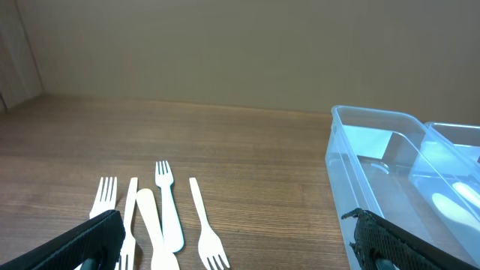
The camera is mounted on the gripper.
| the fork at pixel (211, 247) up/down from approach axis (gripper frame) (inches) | down 6.2 |
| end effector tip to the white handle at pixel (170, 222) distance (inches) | 8.9 |
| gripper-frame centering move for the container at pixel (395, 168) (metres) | right 0.269 and down 0.163 |
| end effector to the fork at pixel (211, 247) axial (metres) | 0.116 |
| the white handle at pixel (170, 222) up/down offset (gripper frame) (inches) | down 5.9 |
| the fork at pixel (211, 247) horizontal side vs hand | left |
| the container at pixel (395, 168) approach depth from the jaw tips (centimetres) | 28.2 |
